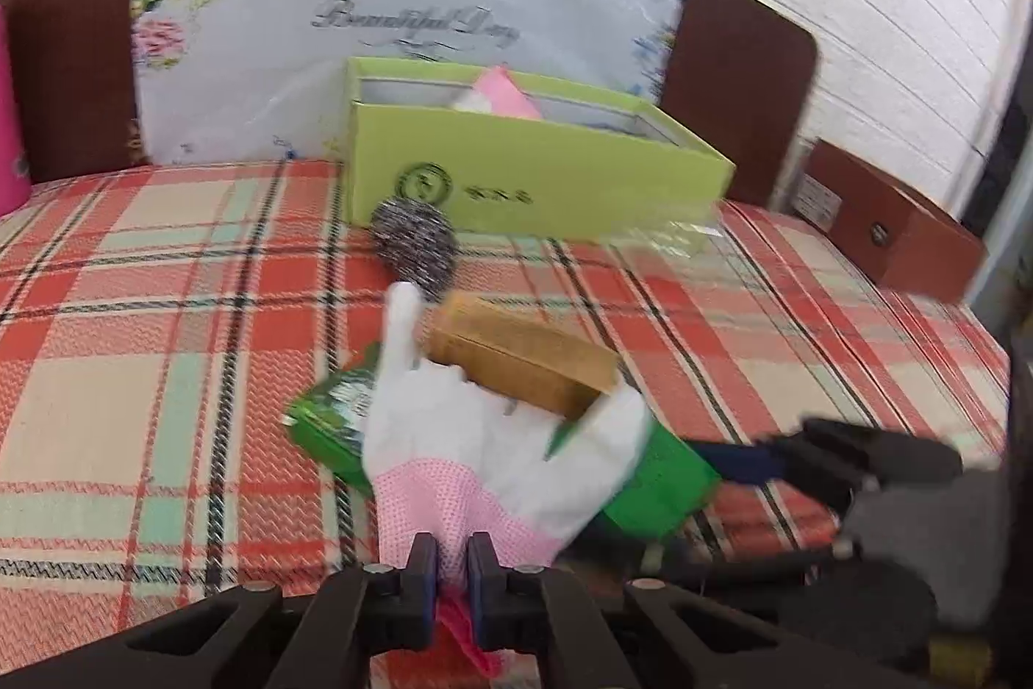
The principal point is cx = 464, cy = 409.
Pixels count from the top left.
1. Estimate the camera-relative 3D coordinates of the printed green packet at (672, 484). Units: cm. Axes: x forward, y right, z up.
20.8, 8.9, -2.9
